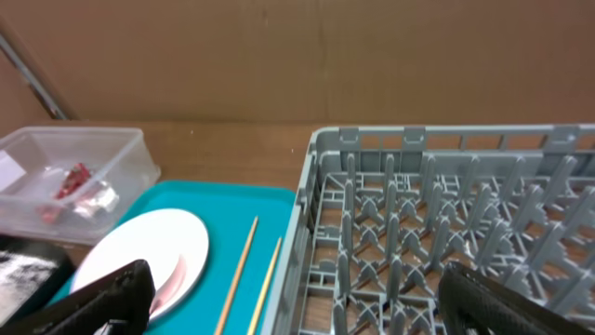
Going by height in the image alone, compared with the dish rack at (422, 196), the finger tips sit lower.
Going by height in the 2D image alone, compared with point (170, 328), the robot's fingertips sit higher.
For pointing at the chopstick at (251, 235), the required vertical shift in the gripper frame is down.
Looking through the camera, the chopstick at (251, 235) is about 446mm away.
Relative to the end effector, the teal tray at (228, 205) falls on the left.
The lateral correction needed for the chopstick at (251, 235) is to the left.
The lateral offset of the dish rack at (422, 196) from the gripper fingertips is 183mm to the right.
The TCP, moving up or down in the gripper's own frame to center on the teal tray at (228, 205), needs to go 200mm down.
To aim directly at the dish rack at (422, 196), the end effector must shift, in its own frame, down.
